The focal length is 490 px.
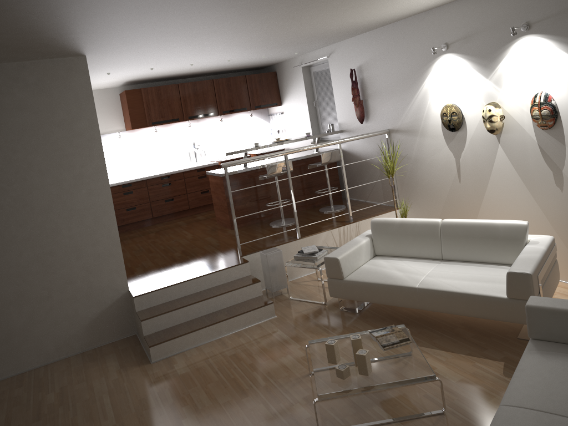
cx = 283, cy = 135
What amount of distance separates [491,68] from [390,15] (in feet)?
4.00

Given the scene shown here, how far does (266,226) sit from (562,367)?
4.33m

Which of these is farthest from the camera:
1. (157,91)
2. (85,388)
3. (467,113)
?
(157,91)

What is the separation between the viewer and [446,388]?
3202 mm

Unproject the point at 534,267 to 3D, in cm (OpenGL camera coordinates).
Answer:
(181, -95, -351)

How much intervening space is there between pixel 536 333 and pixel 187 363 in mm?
2717

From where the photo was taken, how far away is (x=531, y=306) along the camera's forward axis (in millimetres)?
2938

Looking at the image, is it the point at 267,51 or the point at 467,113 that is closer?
the point at 467,113

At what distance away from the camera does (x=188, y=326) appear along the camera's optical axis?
448 centimetres

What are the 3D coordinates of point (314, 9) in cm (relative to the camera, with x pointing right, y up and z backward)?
(27, 110, -427)

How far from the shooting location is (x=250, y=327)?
459 centimetres

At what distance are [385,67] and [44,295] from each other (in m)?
4.56

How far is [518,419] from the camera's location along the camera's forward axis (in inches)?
88.8

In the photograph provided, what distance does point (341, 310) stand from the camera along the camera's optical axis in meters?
4.63

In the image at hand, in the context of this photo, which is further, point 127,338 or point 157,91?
point 157,91

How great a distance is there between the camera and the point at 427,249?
450 centimetres

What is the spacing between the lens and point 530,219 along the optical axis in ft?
15.3

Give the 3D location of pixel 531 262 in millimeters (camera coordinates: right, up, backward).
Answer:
(1825, -937, -3588)

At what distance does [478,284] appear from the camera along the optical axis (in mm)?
3784

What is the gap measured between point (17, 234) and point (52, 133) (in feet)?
3.18

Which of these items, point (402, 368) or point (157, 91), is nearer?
point (402, 368)

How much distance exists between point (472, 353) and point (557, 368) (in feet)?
3.42

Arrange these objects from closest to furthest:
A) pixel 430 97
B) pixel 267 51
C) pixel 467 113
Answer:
pixel 467 113, pixel 430 97, pixel 267 51
